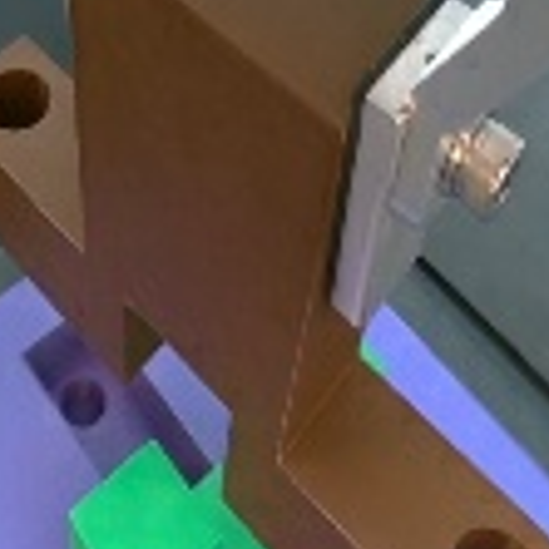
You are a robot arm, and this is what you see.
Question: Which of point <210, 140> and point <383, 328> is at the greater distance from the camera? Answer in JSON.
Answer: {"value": "point <383, 328>"}

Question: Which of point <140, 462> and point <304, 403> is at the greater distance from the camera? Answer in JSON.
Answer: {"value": "point <140, 462>"}

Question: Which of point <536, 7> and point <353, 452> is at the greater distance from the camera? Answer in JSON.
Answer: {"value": "point <353, 452>"}

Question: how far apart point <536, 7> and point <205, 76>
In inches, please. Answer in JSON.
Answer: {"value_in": 2}

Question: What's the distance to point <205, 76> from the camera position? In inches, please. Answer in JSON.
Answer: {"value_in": 5}

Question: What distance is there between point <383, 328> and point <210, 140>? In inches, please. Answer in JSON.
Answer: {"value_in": 8}

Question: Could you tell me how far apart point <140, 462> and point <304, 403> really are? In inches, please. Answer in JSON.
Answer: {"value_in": 3}

